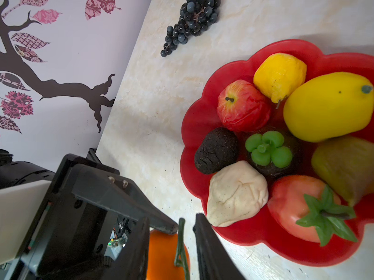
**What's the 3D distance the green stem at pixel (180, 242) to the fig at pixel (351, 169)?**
0.155 m

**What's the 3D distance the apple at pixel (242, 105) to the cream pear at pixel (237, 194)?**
0.107 m

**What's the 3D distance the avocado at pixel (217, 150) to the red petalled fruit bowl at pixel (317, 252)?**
0.136 m

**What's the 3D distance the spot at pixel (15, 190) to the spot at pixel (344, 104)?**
0.262 m

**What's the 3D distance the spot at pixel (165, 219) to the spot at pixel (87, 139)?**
0.680 m

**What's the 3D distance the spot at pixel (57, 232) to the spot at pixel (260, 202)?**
0.209 m

